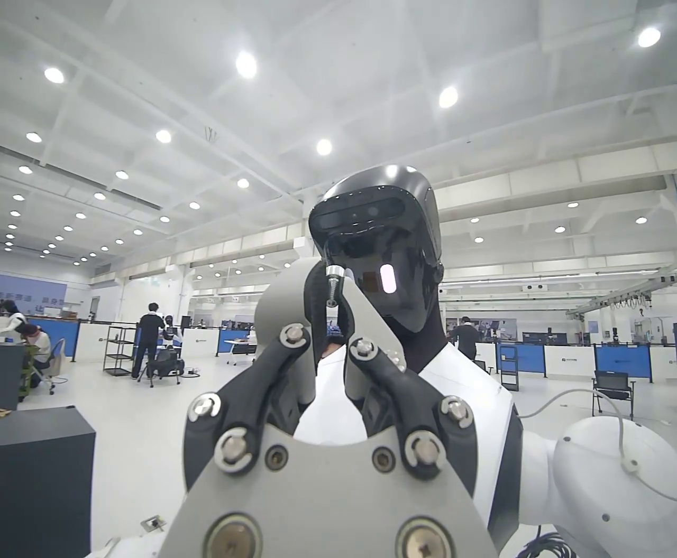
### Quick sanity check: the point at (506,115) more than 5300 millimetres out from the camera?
No

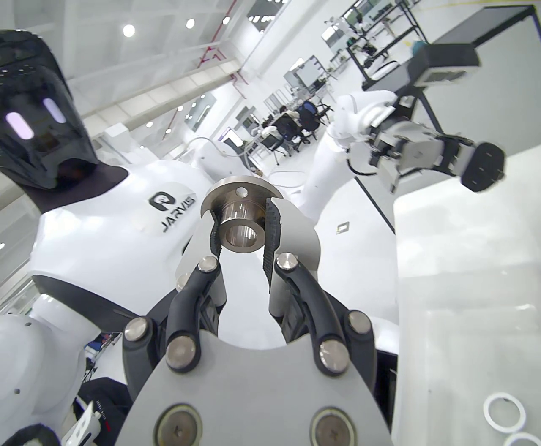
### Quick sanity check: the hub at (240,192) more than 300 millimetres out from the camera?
No

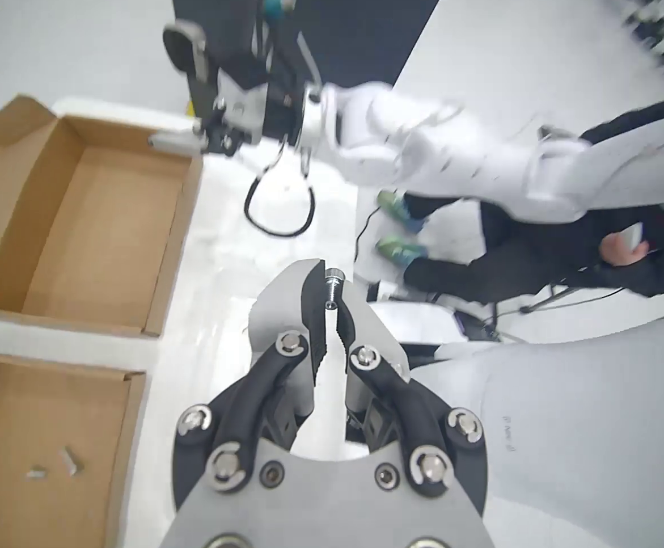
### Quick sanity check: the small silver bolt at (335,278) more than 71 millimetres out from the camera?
Yes

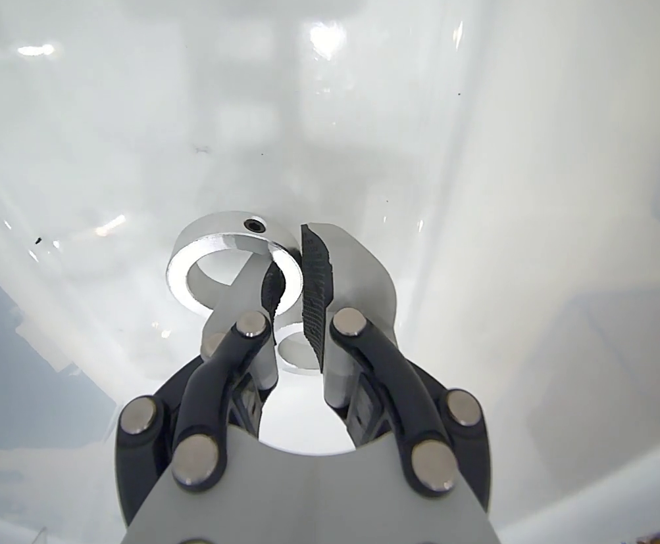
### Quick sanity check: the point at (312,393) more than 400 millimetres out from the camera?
No

